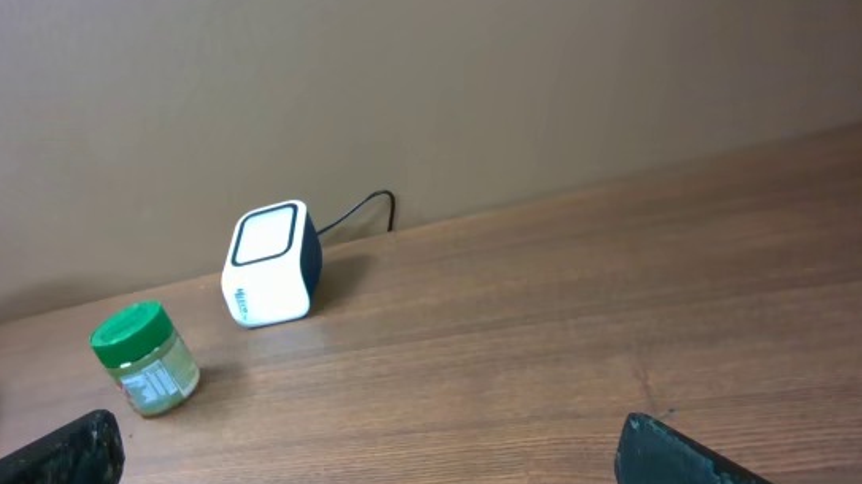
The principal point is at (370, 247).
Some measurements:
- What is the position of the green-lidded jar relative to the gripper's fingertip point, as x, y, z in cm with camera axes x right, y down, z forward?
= (-19.1, 5.1, 33.3)
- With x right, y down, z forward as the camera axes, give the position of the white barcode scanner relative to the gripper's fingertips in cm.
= (-9.7, -2.6, 42.9)
